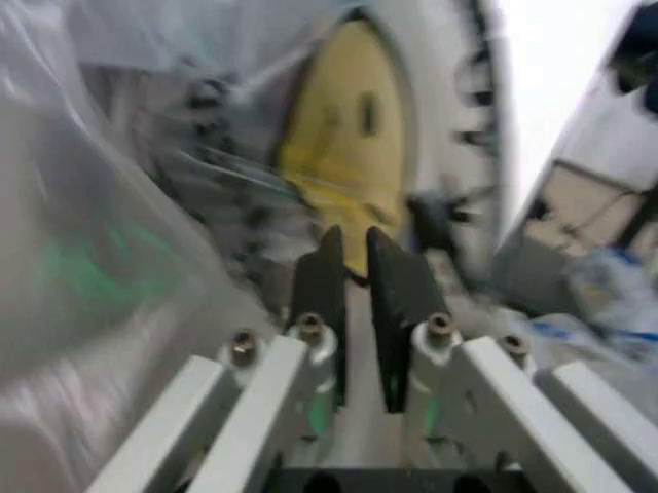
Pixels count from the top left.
Q: Tell me the distance from the viewpoint to the surface at [546, 37].
[A] 85.8 cm
[B] 50.7 cm
A: B
Q: Tell me the distance from the viewpoint to the surface at [579, 267].
[A] 112.1 cm
[B] 63.8 cm
A: A
Q: Tell me the distance from the viewpoint to the surface at [459, 183].
[A] 35.9 cm
[B] 18.0 cm
[C] 25.4 cm
A: B
Q: Tell me the distance from the viewpoint to the surface at [479, 64].
[A] 15.5 cm
[B] 2.6 cm
[C] 8.6 cm
[D] 4.7 cm
A: A
Q: Tell me the distance from the viewpoint to the surface at [636, 328].
[A] 64.8 cm
[B] 92.1 cm
A: B
Q: Tell me the distance from the viewpoint to the surface at [400, 130].
[A] 38.3 cm
[B] 18.1 cm
[C] 8.5 cm
[D] 4.0 cm
A: B
